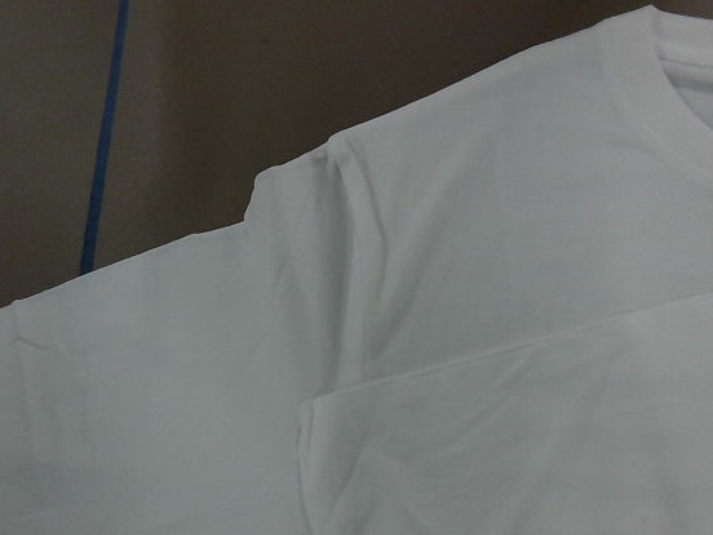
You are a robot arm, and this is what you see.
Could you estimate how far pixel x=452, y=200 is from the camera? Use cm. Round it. 32 centimeters
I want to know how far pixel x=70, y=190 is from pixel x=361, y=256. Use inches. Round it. 9 inches
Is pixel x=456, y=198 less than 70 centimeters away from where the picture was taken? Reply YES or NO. YES
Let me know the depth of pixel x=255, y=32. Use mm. 398 millimeters
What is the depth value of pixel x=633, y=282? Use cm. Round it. 29 centimeters
